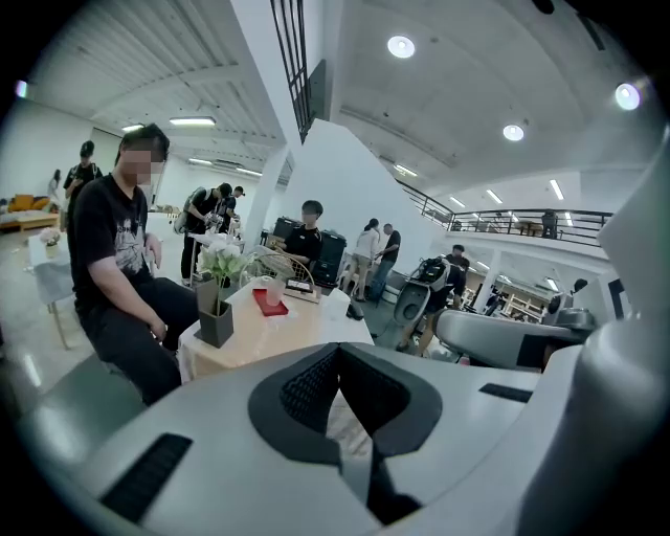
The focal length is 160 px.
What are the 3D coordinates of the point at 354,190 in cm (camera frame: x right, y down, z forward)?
(37.6, -161.7, 313.3)

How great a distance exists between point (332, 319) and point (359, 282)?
2151mm

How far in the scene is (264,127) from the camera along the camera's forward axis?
2014 mm

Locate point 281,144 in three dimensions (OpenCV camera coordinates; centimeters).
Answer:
(-92.9, -203.8, 218.3)

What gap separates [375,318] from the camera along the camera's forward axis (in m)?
2.261

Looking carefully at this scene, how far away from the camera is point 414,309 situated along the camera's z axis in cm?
131.1

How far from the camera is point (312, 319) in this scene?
614 mm

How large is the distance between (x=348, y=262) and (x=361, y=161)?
7.286ft

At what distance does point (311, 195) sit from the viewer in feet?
10.081

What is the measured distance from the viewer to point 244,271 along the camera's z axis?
953 mm

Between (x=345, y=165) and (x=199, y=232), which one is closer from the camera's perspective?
(x=199, y=232)

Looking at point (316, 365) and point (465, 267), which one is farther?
point (465, 267)

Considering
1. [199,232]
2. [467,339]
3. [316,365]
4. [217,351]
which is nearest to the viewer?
[316,365]

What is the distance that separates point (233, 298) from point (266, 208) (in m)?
2.254

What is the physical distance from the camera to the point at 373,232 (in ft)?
8.613

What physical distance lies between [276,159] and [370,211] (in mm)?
2077

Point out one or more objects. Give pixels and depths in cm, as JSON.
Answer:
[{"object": "cup", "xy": [275, 289], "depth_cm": 61.0}]

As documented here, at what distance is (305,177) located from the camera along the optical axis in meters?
3.004
